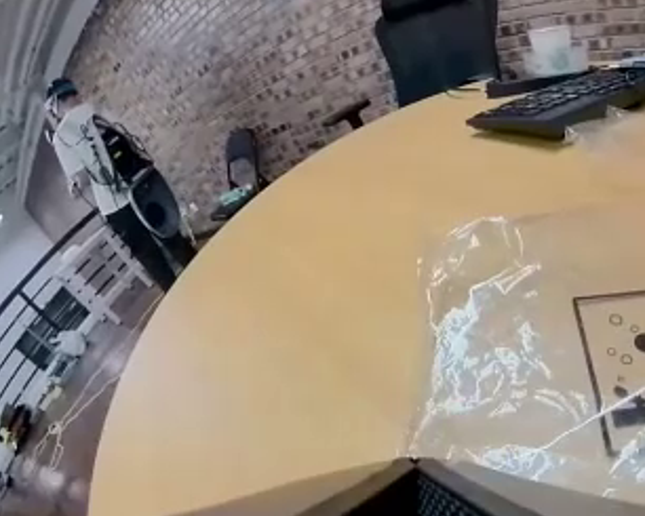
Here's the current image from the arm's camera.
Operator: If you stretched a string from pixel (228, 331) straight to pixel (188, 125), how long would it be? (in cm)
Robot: 287.6 centimeters
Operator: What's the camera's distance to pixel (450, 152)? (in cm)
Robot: 32.7 centimeters
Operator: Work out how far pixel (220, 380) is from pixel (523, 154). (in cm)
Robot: 31.4 centimeters
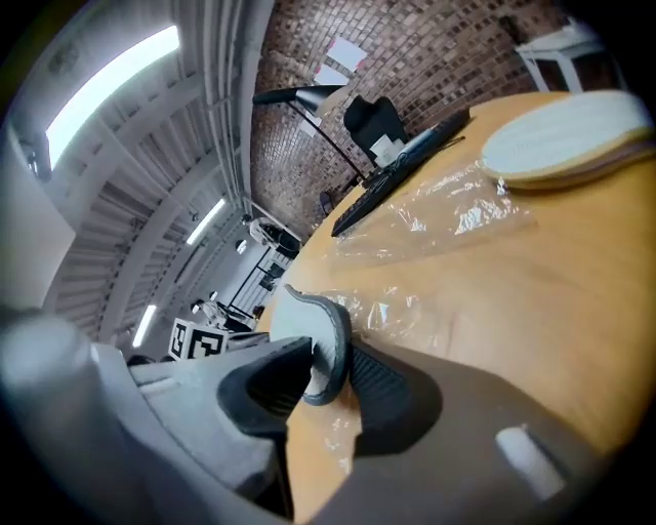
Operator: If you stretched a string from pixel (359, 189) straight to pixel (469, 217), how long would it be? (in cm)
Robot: 54.6 centimeters
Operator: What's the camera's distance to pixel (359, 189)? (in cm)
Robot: 60.1 centimeters
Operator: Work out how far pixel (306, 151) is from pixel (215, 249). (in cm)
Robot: 428.2 centimeters
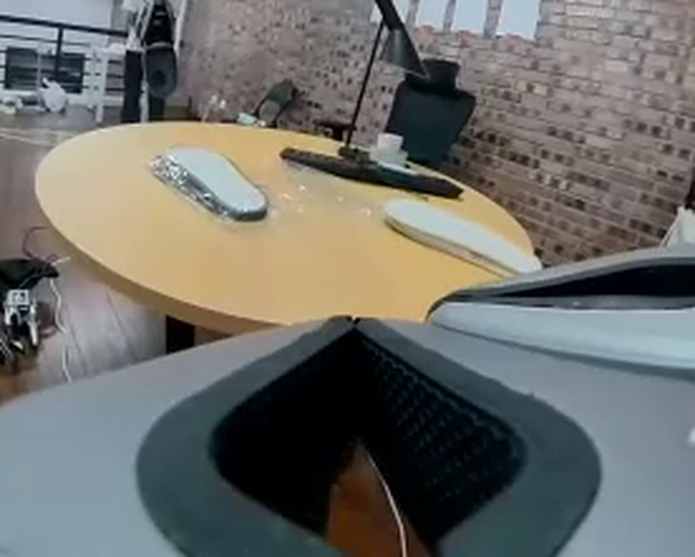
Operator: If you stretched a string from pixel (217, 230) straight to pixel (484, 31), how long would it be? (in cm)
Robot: 197.4 centimeters
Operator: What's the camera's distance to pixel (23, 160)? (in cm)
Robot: 218.1 centimeters
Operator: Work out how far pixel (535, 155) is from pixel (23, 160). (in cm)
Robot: 335.8 centimeters
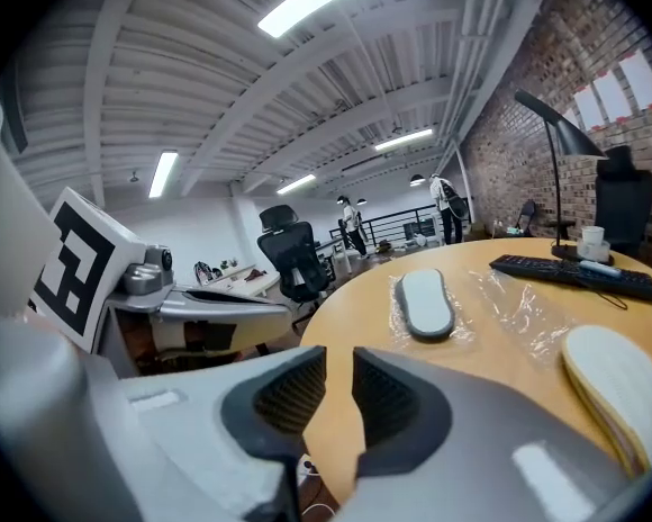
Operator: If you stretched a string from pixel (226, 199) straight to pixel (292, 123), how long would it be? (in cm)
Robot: 267.5 centimeters
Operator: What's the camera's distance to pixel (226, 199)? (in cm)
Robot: 411.6 centimeters
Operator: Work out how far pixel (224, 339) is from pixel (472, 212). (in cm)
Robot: 538.7 centimeters
